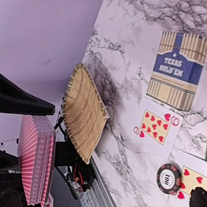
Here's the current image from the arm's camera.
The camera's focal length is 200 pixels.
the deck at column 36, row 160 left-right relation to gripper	Left
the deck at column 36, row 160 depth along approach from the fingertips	3.0 centimeters
